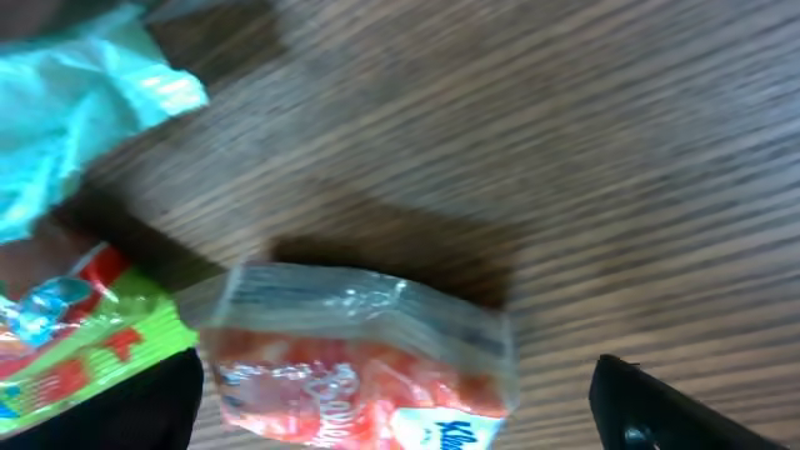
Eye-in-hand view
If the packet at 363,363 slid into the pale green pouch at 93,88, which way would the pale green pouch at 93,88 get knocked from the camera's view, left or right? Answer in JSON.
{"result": "left"}

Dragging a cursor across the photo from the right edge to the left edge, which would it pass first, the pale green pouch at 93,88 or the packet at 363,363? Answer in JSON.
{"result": "the packet"}

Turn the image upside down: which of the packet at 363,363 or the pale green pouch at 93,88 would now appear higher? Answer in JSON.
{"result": "the packet"}

